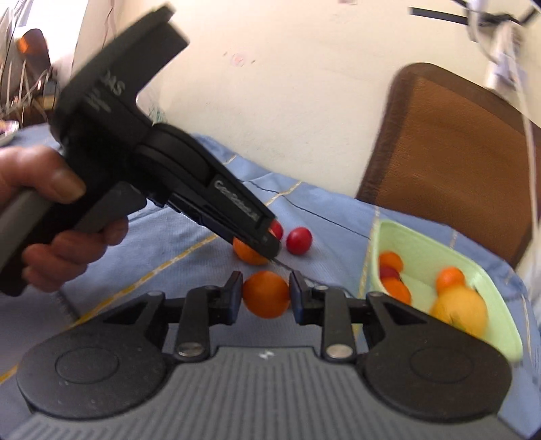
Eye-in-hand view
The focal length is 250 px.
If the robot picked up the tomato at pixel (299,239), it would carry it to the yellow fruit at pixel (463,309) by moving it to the right in the frame.
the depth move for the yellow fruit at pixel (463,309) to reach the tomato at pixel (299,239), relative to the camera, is farther
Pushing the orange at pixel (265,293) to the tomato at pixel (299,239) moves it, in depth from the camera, farther
